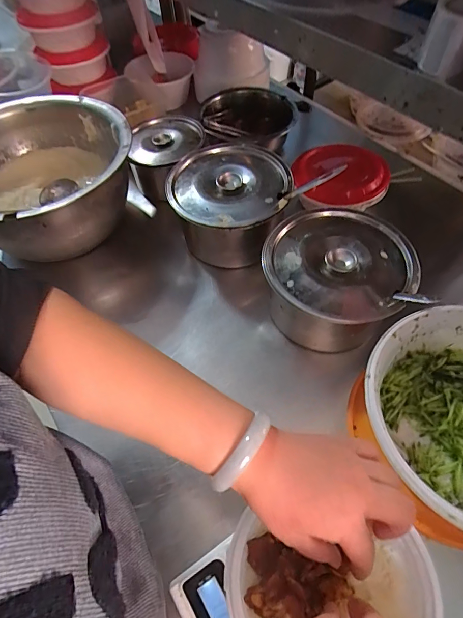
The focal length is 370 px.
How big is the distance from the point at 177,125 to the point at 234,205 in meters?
0.28

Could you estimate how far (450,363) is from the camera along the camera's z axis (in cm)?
47.6

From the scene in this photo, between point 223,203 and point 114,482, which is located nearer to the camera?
point 114,482

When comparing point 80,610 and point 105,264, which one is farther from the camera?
point 105,264

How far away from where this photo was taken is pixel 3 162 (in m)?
0.73

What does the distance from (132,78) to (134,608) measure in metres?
0.93

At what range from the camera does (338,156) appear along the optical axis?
66.4cm

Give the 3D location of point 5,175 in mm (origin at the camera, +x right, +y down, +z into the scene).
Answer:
(-445, -263, 735)

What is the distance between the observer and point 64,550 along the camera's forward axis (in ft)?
0.56

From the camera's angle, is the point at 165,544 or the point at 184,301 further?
the point at 184,301

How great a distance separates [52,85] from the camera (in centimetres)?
93.0

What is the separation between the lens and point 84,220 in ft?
1.87

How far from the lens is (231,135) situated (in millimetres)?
772

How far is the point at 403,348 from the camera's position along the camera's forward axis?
17.91 inches

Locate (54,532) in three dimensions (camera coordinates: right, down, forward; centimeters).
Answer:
(-8.1, 10.2, 17.0)

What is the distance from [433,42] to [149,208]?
520mm

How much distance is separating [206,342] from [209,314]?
4.6 cm

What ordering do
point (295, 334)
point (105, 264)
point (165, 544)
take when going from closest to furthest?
point (165, 544), point (295, 334), point (105, 264)

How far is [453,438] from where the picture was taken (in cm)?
43.9

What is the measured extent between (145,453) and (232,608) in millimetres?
204

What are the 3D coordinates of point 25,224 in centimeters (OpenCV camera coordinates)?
(-28.8, -11.8, 52.0)

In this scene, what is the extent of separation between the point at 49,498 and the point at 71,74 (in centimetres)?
102.6

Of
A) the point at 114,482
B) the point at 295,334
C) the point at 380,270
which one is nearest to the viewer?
the point at 114,482
